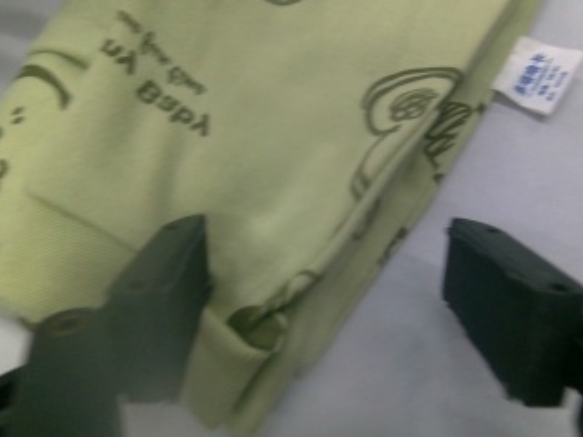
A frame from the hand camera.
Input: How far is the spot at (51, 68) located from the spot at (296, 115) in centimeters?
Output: 6.9 cm.
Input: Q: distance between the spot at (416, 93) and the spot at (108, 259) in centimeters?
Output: 9.3 cm.
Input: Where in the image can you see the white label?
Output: (542, 73)
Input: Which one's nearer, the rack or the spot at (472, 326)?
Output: I can't see the rack here.
